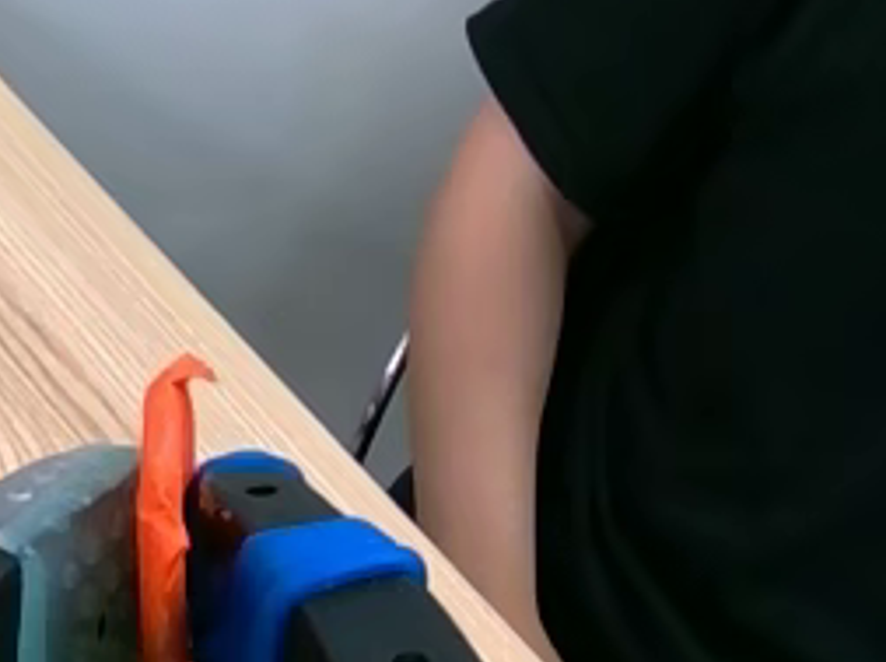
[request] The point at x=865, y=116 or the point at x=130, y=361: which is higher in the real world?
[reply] The point at x=865, y=116.
